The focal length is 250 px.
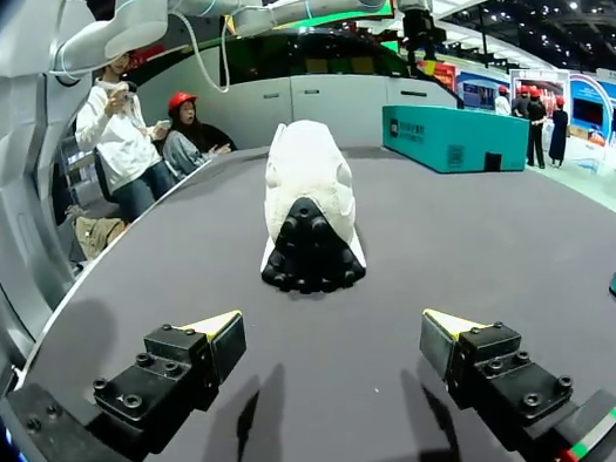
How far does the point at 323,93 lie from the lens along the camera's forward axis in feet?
7.719

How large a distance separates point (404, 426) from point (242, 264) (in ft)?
0.669

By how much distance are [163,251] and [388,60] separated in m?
2.937

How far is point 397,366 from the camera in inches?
4.95

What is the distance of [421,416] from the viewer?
93mm

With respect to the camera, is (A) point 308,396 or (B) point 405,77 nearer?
(A) point 308,396

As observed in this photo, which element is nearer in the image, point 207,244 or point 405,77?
point 207,244

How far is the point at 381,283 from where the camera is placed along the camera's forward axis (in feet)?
0.642

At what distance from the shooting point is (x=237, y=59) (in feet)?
7.002

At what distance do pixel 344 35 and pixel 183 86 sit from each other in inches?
72.53

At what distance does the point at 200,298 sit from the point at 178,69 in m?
2.963

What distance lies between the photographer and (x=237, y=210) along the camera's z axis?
380 millimetres

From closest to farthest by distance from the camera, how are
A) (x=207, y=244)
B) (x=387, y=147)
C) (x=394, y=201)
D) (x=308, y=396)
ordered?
(x=308, y=396)
(x=207, y=244)
(x=394, y=201)
(x=387, y=147)

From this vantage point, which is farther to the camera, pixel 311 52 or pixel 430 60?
pixel 311 52

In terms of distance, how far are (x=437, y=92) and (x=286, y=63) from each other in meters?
1.786

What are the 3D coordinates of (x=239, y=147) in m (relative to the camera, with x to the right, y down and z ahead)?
(-0.759, -0.909, 2.555)

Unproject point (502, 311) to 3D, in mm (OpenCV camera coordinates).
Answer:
(145, 63, 138)

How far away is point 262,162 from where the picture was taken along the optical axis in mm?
706

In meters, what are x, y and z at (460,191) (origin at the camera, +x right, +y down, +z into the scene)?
(0.254, -0.066, 0.358)

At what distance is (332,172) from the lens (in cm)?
18.3

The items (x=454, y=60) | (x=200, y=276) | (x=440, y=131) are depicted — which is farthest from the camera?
(x=454, y=60)

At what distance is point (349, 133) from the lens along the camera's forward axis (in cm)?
258.5

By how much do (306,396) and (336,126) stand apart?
2.733 m
